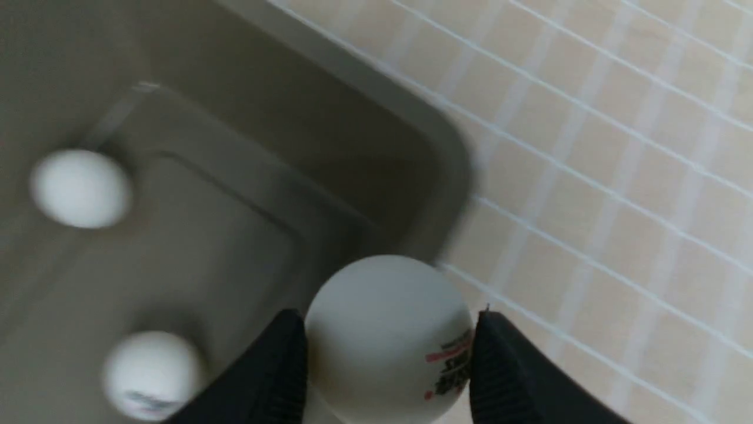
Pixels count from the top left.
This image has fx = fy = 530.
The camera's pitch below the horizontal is 69 deg.
